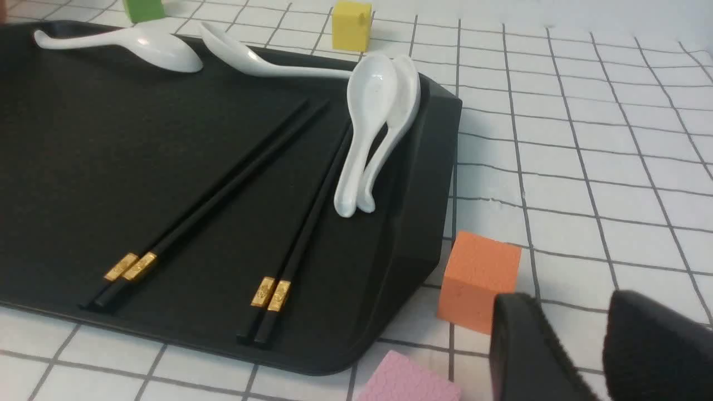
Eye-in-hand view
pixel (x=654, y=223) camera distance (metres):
0.324
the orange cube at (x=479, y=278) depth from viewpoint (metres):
0.241
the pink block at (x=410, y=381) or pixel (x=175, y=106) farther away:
pixel (x=175, y=106)
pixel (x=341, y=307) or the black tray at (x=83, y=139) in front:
pixel (x=341, y=307)
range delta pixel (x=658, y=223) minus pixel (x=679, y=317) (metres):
0.223
